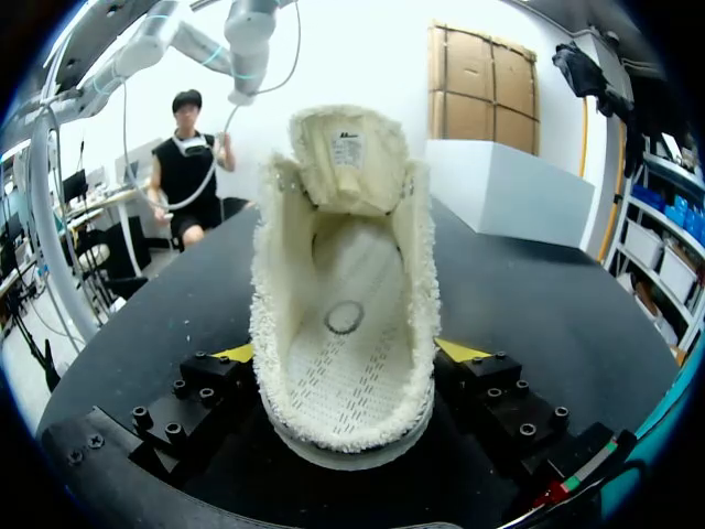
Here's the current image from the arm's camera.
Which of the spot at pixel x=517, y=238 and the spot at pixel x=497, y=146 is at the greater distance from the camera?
the spot at pixel x=517, y=238
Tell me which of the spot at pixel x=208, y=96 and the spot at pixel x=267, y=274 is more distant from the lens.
the spot at pixel x=208, y=96
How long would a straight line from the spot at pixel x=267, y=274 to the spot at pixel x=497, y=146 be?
about 13.1 inches
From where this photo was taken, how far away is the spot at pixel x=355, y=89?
about 46.2 inches
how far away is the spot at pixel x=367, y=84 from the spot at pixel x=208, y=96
about 46.1 inches
